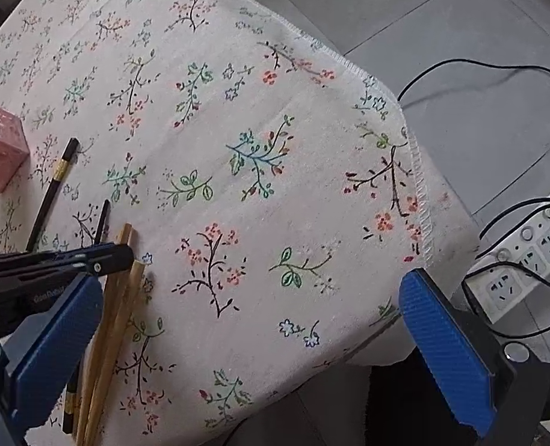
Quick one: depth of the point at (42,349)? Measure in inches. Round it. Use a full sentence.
In camera coordinates, the point at (42,349) has a depth of 3 in.
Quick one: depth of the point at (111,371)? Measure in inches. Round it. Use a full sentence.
In camera coordinates, the point at (111,371) has a depth of 9 in.
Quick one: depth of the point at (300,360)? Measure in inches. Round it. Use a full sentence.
In camera coordinates, the point at (300,360) has a depth of 8 in.
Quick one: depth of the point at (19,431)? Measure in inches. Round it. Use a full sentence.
In camera coordinates, the point at (19,431) has a depth of 2 in.
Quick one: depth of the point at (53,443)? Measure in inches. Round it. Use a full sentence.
In camera coordinates, the point at (53,443) has a depth of 10 in.
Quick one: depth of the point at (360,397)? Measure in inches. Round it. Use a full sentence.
In camera coordinates, the point at (360,397) has a depth of 17 in.
